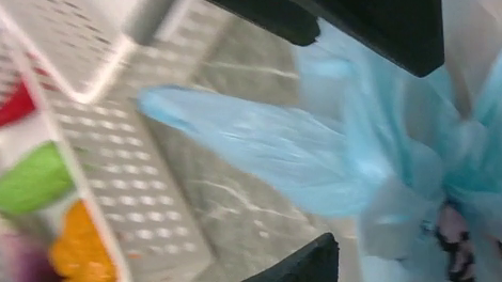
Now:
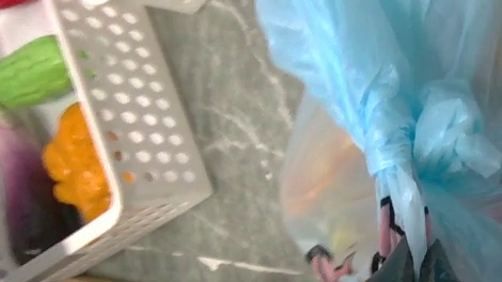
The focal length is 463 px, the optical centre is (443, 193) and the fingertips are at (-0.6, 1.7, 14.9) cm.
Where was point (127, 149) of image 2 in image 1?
[129, 228]
